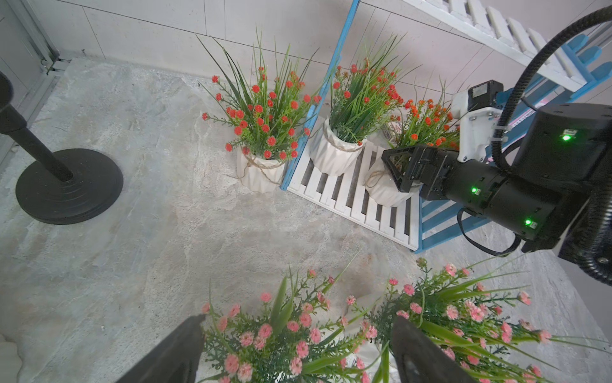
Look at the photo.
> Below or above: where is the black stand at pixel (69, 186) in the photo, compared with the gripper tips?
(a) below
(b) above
(b)
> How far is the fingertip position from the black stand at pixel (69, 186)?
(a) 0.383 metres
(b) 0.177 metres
(a)
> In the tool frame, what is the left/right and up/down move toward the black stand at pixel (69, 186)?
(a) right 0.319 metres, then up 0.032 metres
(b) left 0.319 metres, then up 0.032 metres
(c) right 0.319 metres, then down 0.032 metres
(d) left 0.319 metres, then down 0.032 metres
(d)
